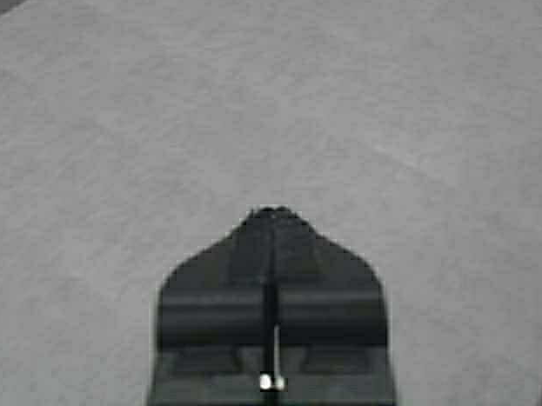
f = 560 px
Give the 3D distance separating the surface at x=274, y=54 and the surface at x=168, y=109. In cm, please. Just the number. 31.7
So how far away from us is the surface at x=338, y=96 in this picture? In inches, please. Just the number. 52.3
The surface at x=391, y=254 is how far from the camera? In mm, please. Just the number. 1097
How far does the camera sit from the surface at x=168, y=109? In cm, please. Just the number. 126.3
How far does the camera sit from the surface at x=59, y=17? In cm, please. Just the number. 140.9
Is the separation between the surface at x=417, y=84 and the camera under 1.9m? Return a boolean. true
